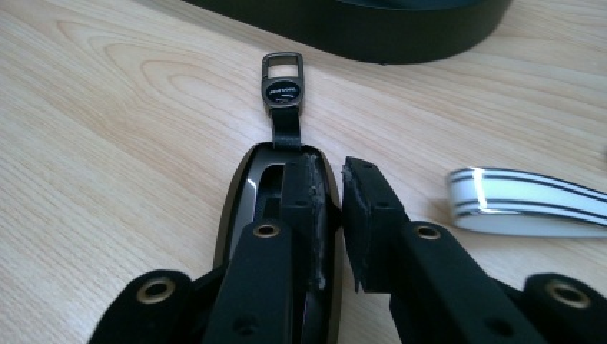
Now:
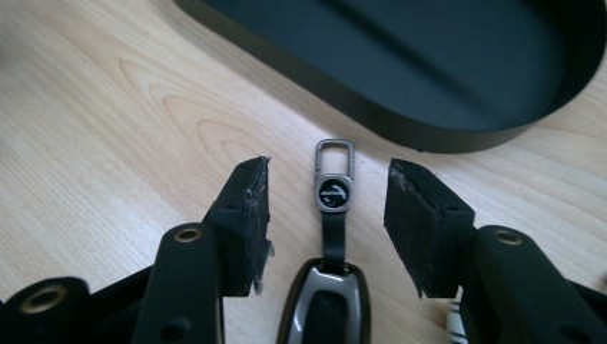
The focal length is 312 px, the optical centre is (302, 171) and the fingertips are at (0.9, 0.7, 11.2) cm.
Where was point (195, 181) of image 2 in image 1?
[136, 113]
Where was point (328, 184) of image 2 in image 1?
[276, 85]
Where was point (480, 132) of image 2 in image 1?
[457, 10]
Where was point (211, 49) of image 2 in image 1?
[158, 6]
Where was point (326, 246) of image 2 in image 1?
[277, 135]
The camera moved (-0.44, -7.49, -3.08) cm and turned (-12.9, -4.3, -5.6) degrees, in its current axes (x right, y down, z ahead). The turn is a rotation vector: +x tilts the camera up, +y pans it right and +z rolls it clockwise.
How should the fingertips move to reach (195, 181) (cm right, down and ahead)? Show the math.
In image 1: (136, 113)
Lens distortion: small
Without the rotation = (136, 113) rotated by (12.9, 4.3, 5.6) degrees = (164, 24)
Disparity in y = 24 - 181 = -157 px
Pixels from centre = 24 - 171 = -147 px
Depth = (focal length * move down - pixels from centre * move ahead) / disparity = (312 * (-7.49) - (-147) * (-3.08)) / (-157) = (-2336.88 - 452.76) / (-157) = -2789.64 / (-157) = 17.8 cm
Right of the camera = (x - centre x) * depth / focal length = (195 - 302) * 17.8 / 312 = -6.1 cm
Down from the camera = (y - centre y) * depth / focal length = (181 - 171) * 17.8 / 312 = 0.6 cm
From the fingertips = (right, down, depth) - fingertips = (-6.1, 0.6, 17.8) - (0.9, 0.7, 11.2) = (-7.0, -0.1, 6.6) cm
Would closing now pinch that exact spot? no
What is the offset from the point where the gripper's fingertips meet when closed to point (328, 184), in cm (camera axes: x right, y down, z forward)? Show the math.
In image 1: (276, 85)
Lens distortion: small
Without the rotation = (276, 85) rotated by (12.9, 4.3, 5.6) degrees = (311, 2)
Disparity in y = 2 - 184 = -182 px
Pixels from centre = 2 - 171 = -169 px
Depth = (focal length * move down - pixels from centre * move ahead) / disparity = (312 * (-7.49) - (-169) * (-3.08)) / (-182) = (-2336.88 - 520.52) / (-182) = -2857.4 / (-182) = 15.7 cm
Right of the camera = (x - centre x) * depth / focal length = (328 - 302) * 15.7 / 312 = 1.3 cm
Down from the camera = (y - centre y) * depth / focal length = (184 - 171) * 15.7 / 312 = 0.7 cm
From the fingertips = (right, down, depth) - fingertips = (1.3, 0.7, 15.7) - (0.9, 0.7, 11.2) = (0.4, 0.0, 4.5) cm
Would closing now pinch that exact spot? no
